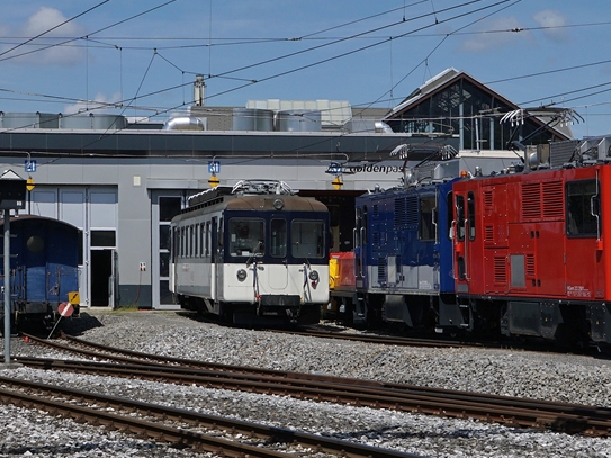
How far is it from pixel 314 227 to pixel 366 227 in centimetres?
161

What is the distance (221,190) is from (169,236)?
1259 centimetres

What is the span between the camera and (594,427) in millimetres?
13262

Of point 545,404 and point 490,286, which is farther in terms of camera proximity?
point 490,286

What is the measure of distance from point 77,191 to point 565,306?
25.7 metres

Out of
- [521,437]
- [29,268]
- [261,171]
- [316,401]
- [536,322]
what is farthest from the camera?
[261,171]

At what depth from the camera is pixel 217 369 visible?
21228mm

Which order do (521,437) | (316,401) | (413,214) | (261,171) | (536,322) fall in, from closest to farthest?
(521,437)
(316,401)
(536,322)
(413,214)
(261,171)

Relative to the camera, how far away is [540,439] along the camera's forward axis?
12.7m

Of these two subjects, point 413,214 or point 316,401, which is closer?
point 316,401

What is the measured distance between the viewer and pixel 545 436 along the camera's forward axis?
12930mm

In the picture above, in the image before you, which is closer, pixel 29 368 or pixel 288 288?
pixel 29 368

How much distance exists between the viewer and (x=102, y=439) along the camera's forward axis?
12.9m

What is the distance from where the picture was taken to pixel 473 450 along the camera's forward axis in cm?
1203

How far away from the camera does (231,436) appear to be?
13.1 m

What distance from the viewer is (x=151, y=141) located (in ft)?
143

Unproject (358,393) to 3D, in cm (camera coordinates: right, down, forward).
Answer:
(70, 219, 1669)

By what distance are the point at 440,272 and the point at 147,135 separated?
20177mm

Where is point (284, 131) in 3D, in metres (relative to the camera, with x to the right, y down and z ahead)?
(-0.81, -3.70, 47.10)

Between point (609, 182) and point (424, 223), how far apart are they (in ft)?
24.8

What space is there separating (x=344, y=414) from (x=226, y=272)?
14.6m

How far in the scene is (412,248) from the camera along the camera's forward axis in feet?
88.7

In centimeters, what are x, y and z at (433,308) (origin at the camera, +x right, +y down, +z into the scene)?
(276, 172, 2704)
